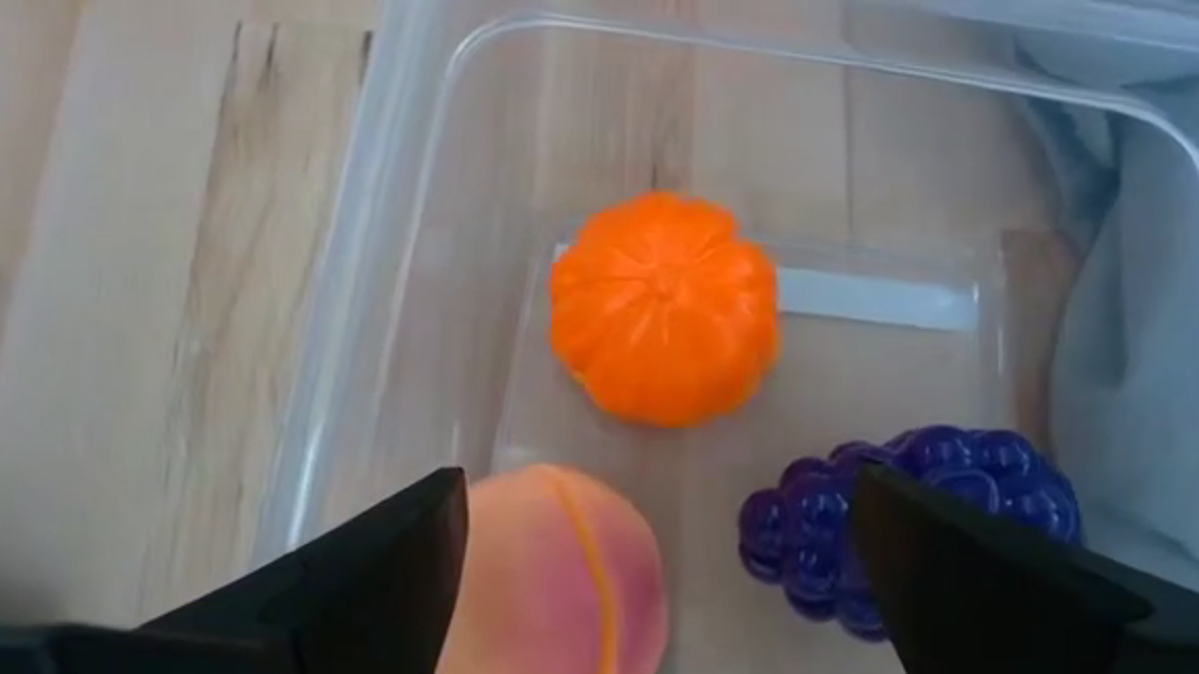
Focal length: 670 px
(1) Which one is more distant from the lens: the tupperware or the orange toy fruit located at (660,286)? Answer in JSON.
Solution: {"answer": "tupperware"}
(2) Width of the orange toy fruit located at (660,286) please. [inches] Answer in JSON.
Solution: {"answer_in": 1.8}
